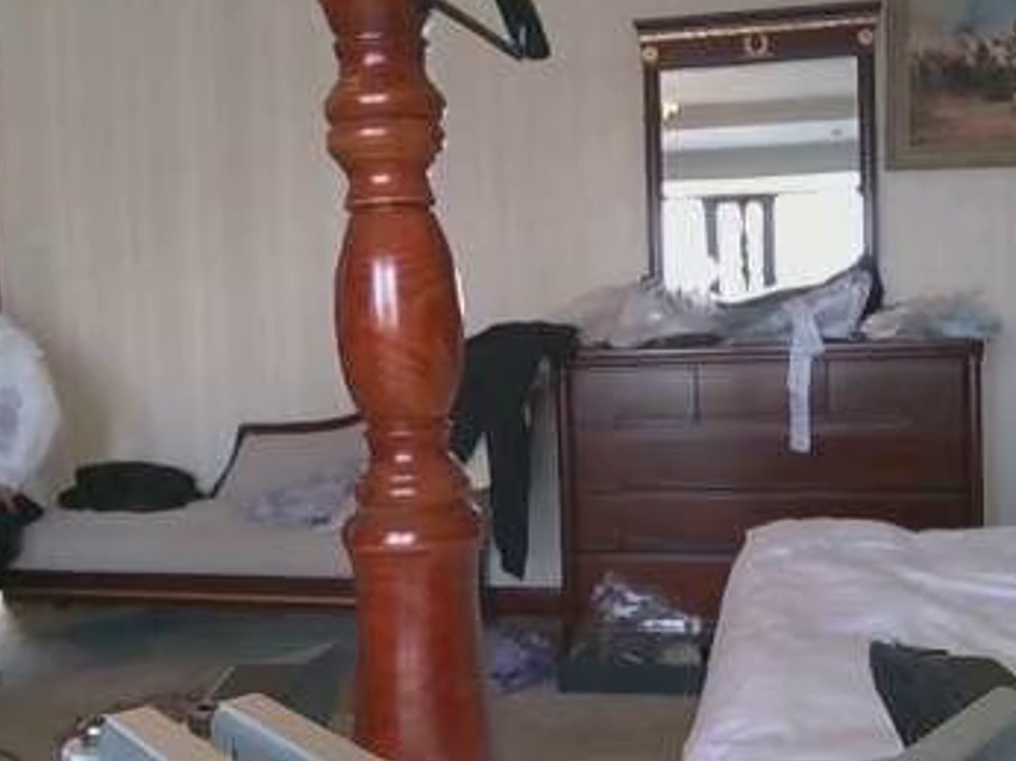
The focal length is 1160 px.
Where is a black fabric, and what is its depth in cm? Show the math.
Position in the image: (127, 486)
Opposite edges: (71, 486), (195, 486)
Size in pixels = 195 − 71 = 124 px
Physical size ≈ 41.4 cm
Distance from the camera = focal length × physical size ÷ size in pixels = 1160 × 41.4 ÷ 124 = 387.3 cm
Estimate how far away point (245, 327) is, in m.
4.04
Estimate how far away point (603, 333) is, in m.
3.37
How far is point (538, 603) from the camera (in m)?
3.67
